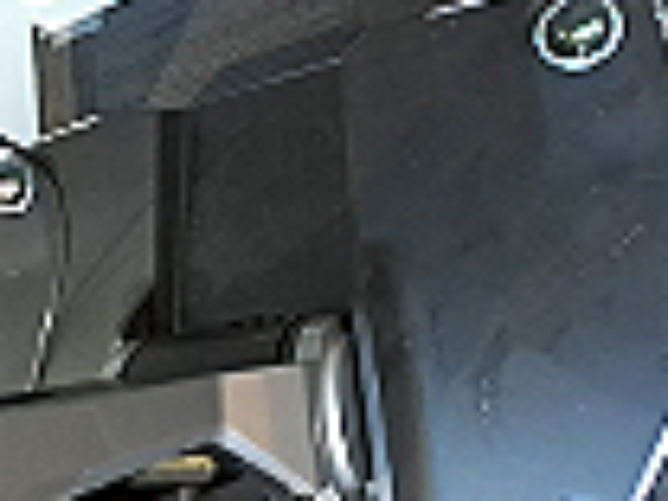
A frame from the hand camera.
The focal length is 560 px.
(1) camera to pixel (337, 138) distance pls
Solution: 0.512m
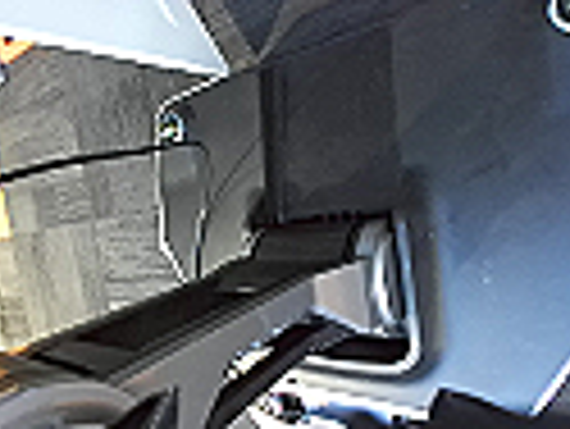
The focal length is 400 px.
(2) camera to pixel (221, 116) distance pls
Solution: 0.623m
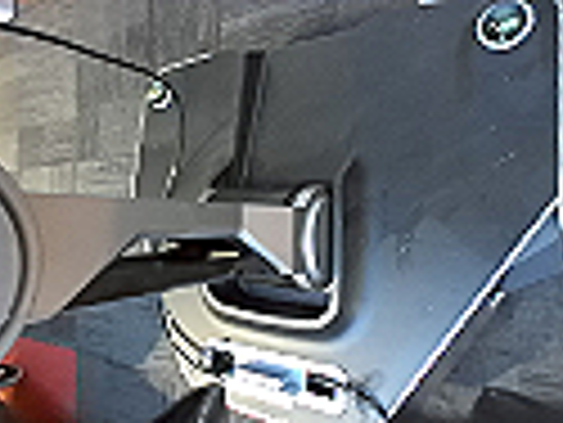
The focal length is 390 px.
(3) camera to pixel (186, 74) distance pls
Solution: 0.696m
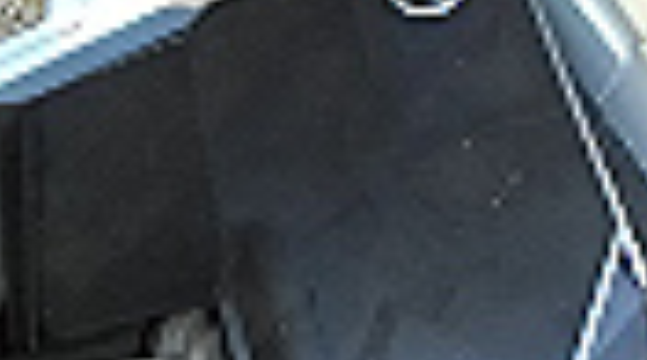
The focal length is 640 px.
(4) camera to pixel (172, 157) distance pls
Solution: 0.513m
